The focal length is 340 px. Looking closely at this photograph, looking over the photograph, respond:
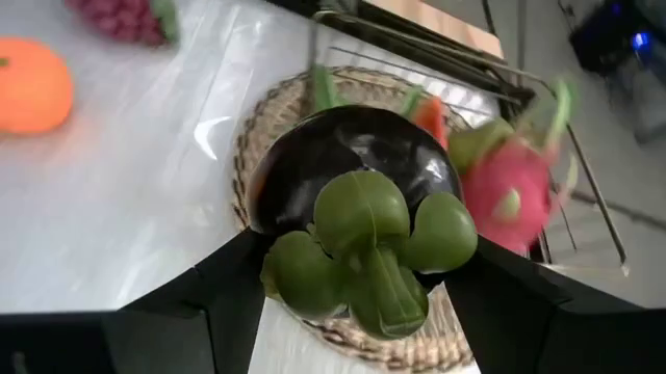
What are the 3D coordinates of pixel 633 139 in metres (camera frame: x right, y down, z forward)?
(2.233, -0.332, 2.482)

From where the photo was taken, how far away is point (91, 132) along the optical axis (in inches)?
11.55

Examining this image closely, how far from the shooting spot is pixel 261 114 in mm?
361

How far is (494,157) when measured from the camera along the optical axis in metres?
0.306

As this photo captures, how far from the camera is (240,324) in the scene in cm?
7.7

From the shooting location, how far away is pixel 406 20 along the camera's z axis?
51.1 cm

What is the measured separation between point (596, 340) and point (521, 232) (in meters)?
0.265

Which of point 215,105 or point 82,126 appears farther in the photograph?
point 215,105

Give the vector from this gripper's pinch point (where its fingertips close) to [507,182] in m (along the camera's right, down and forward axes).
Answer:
(0.138, -0.020, 0.177)

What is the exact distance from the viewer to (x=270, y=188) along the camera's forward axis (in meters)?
0.091

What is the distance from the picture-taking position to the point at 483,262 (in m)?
0.080

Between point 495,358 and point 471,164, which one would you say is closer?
point 495,358

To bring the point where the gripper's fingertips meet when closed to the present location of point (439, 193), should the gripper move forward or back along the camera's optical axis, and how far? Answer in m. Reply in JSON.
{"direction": "back", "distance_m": 0.026}

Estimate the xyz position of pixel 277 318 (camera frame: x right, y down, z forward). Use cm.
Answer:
(-4.6, 11.1, 28.1)

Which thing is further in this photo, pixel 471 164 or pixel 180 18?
pixel 180 18

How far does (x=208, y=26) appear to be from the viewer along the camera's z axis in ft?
1.308

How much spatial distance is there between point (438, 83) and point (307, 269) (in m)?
0.491

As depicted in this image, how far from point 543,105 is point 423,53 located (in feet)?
0.795

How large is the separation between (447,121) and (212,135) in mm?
313

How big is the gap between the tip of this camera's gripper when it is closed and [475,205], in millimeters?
225

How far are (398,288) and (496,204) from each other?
0.821 feet

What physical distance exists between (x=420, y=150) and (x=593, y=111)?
10.104ft

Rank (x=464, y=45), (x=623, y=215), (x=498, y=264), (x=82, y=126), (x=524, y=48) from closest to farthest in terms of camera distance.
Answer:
(x=498, y=264) → (x=82, y=126) → (x=464, y=45) → (x=623, y=215) → (x=524, y=48)

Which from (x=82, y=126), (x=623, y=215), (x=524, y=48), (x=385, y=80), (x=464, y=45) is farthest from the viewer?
(x=524, y=48)

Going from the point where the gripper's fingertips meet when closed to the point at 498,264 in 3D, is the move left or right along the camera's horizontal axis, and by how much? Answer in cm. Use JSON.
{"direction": "right", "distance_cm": 2.7}

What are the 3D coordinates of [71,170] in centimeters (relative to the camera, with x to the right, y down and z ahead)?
(-21.3, -1.1, 27.4)

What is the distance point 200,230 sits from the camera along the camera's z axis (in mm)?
290
